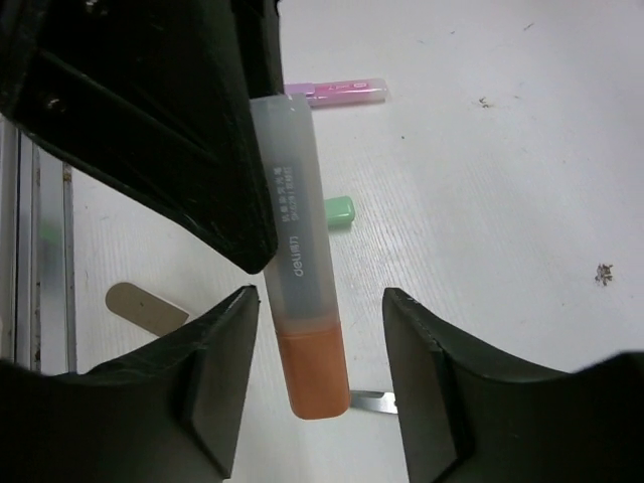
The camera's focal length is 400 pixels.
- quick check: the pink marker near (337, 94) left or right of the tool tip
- Hmm, right.
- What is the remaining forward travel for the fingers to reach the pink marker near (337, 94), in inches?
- Looks like 11.2 inches.
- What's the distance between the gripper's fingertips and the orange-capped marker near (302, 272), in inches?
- 1.0 inches away.
